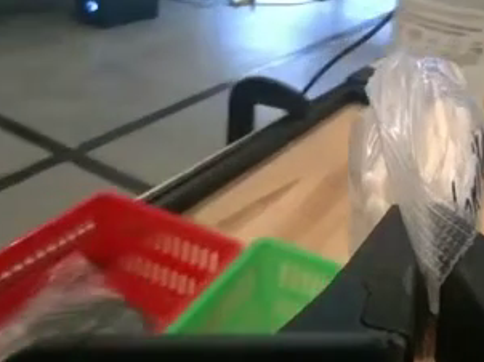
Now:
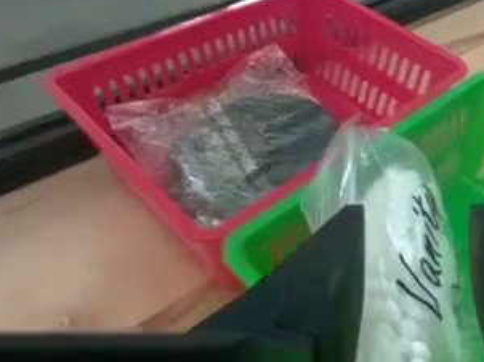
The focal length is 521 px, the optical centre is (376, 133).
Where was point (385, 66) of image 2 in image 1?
[179, 253]
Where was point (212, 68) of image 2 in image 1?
[12, 290]
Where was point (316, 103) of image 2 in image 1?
[120, 298]
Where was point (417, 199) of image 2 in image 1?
out of view
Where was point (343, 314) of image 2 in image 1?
on the gripper
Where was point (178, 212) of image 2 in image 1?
out of view
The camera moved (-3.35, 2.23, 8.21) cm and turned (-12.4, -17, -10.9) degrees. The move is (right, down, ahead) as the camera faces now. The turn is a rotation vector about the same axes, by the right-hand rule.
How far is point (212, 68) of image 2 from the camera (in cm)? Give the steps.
Match in image 1: (12, 290)
Lens distortion: too large to triangulate
Depth ≈ 27.1 cm
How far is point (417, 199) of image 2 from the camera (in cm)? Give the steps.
Match in image 1: out of view, so can't triangulate
Depth ≈ 15.6 cm
